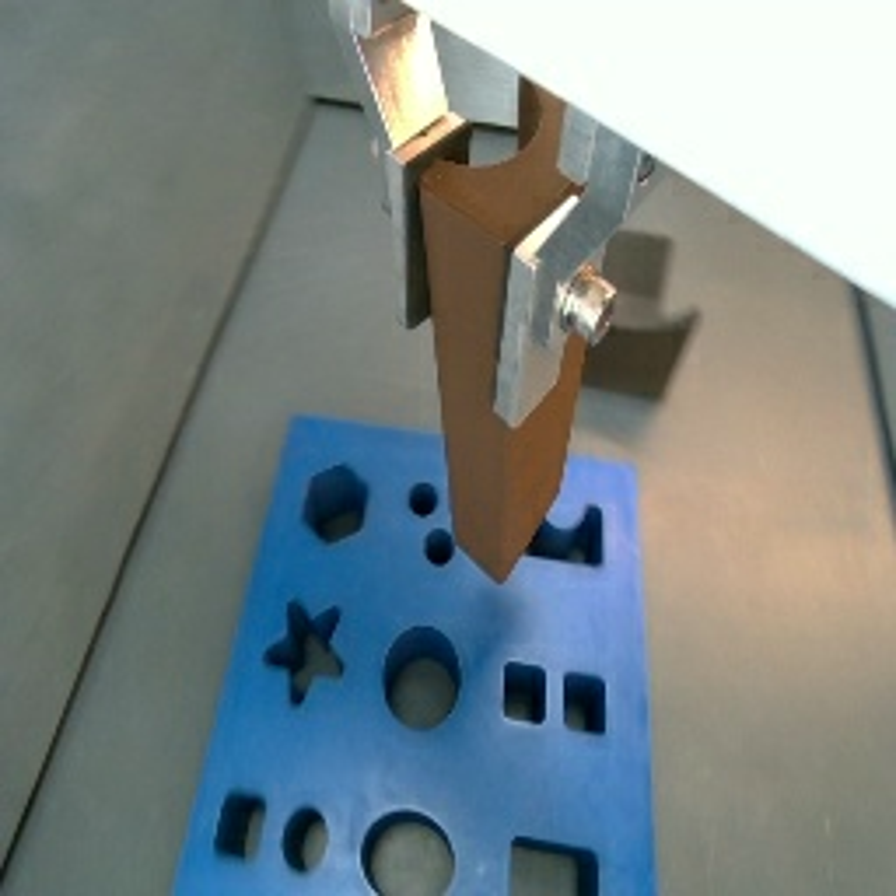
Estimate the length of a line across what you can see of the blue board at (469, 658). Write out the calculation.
Real size ≈ 23.0 cm
Opposite edges: (232, 658), (645, 658)
Size in pixels = 645 − 232 = 413 px
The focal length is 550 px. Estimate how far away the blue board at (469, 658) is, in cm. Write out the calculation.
Depth = focal length × real size ÷ size in pixels = 550 × 23.0 ÷ 413 = 30.6 cm
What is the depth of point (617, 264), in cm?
46.3
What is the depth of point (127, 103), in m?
0.397
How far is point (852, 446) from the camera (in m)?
0.416
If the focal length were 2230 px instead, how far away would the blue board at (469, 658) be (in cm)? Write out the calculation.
Depth = focal length × real size ÷ size in pixels = 2230 × 23.0 ÷ 413 = 124.2 cm
